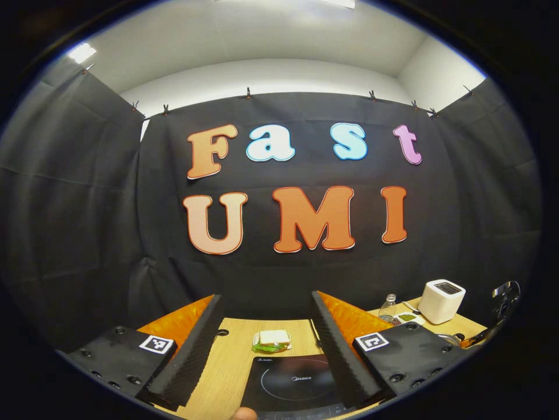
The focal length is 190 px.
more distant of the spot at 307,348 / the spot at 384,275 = the spot at 384,275
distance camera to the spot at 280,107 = 0.910 meters
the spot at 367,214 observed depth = 0.837 meters
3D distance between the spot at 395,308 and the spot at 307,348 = 0.349 meters
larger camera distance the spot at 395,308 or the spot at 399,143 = the spot at 399,143
